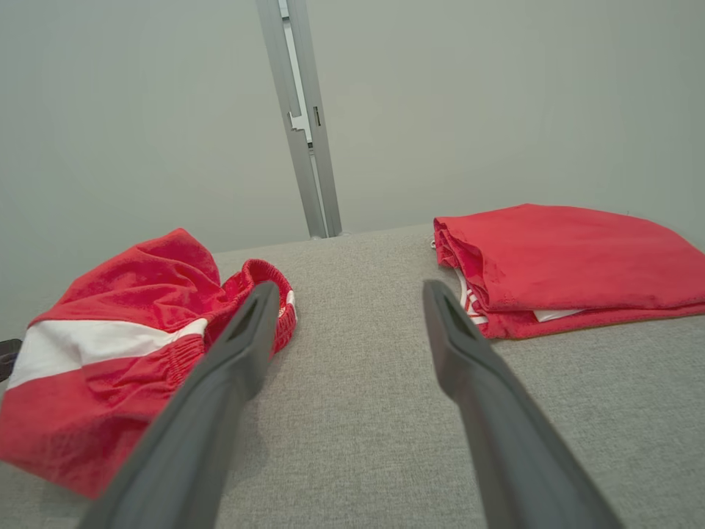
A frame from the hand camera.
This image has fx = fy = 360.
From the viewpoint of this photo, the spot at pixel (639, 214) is 0.807 m away.
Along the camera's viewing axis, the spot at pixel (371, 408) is 0.239 m out.
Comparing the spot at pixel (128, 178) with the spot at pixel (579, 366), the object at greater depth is the spot at pixel (128, 178).
